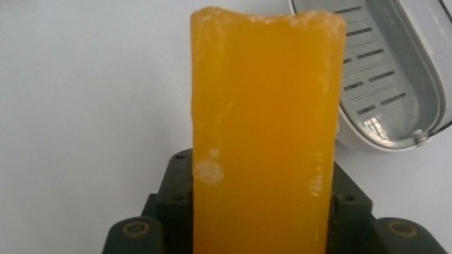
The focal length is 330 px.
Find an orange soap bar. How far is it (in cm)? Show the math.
Position in the image: (267, 66)
Edges: (194, 173), (331, 173)
Span in pixels = 331 − 194 = 137 px
True span ≈ 3.0 cm
Distance = focal length × true span / span in pixels = 330 × 3.0 / 137 = 7.2 cm
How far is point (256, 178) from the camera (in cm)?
7.2
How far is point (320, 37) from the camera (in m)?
0.065
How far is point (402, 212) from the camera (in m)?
0.231
